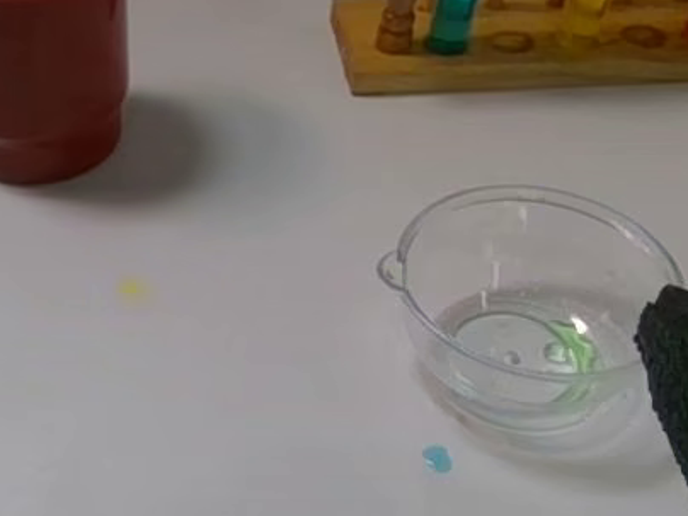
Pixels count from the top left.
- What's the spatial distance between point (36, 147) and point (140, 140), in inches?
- 2.1 in
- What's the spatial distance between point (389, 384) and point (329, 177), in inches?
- 4.4 in
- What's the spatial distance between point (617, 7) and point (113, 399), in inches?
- 12.6 in
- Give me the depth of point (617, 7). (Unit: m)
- 0.553 m
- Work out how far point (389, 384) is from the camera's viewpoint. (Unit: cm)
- 38.0 cm
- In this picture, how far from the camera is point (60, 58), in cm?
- 40.1 cm
